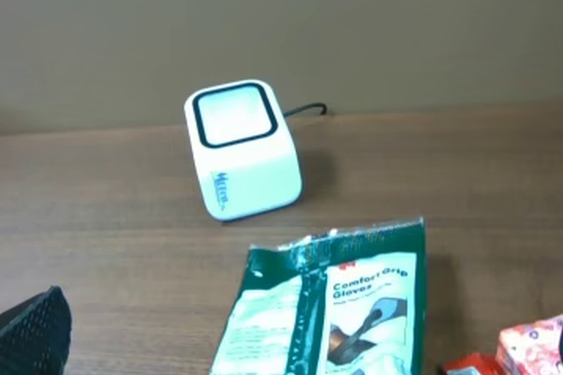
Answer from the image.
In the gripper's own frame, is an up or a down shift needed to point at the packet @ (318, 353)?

down

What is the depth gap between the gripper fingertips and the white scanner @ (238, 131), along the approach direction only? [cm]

35.4

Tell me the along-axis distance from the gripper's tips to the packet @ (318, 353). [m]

0.137

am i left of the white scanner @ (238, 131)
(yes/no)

No

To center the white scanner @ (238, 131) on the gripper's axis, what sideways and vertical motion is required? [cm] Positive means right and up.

(-7.4, -12.4)

